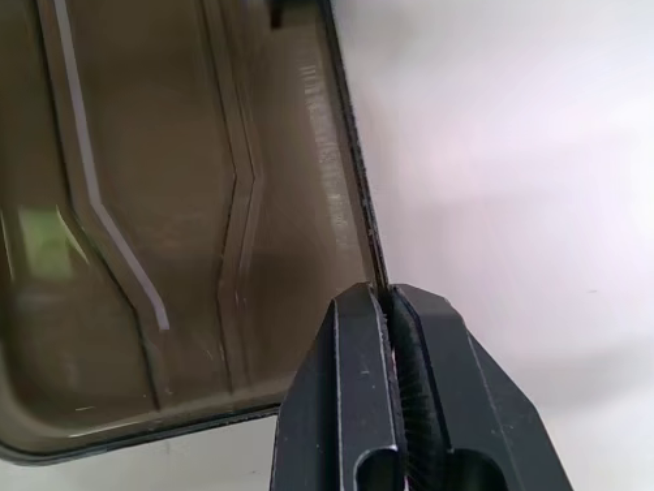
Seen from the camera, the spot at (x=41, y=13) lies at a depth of 0.109 m.
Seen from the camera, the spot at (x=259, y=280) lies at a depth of 0.108 m.
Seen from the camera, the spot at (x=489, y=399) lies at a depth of 0.066 m.
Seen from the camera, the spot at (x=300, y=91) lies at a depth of 0.114 m.
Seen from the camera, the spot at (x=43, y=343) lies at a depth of 0.100 m.
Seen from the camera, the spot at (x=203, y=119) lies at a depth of 0.111 m.
